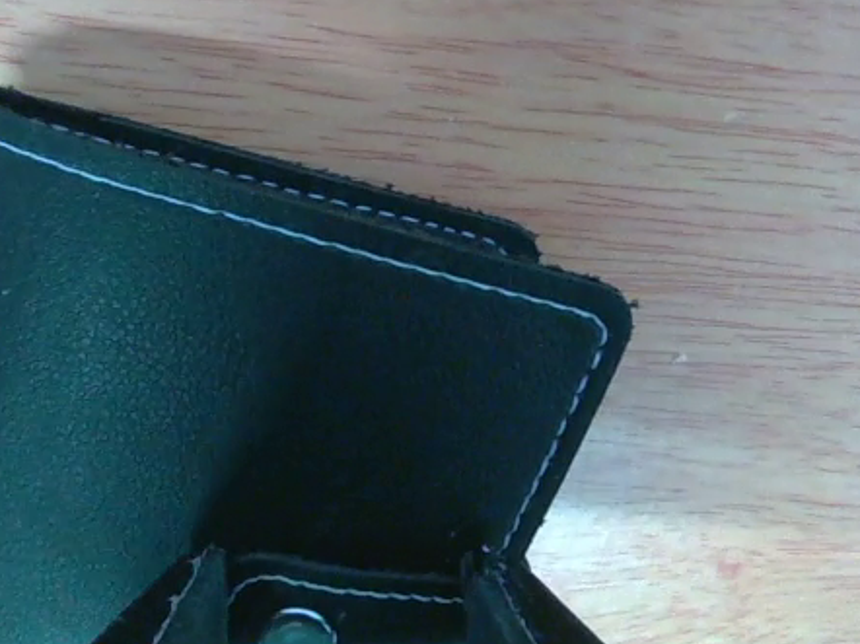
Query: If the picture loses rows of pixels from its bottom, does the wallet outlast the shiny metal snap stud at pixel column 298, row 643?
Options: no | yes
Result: yes
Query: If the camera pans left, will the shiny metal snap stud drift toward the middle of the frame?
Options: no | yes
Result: yes
